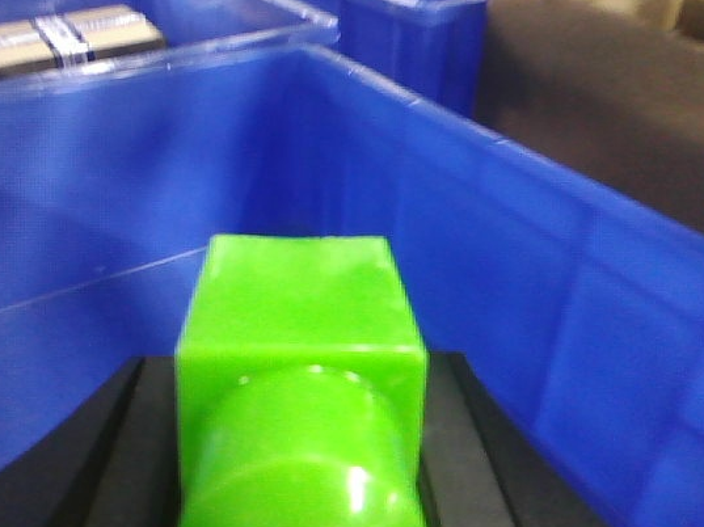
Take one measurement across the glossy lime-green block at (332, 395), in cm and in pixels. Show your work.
True size: about 3.3 cm
Edge pixels: (177, 395), (424, 395)
Size in pixels = 424 - 177 = 247 px
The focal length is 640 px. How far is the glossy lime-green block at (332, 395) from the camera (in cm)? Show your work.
Depth = focal length * true size / size in pixels = 640 * 3.3 / 247 = 8.6 cm
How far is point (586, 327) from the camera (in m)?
0.31
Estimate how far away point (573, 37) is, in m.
0.50
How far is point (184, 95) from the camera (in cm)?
47.0
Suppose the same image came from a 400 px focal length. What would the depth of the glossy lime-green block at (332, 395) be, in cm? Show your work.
Depth = focal length * true size / size in pixels = 400 * 3.3 / 247 = 5.3 cm
